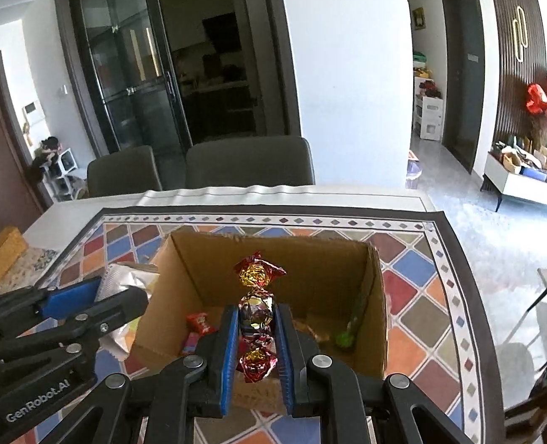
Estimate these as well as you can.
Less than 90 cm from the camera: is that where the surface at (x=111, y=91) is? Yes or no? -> no
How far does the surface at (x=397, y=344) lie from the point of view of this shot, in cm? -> 29 cm
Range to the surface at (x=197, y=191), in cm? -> 70 cm
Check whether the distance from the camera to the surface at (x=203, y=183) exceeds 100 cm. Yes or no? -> no
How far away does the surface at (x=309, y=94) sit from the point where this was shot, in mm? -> 1167 mm
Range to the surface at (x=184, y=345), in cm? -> 30 cm
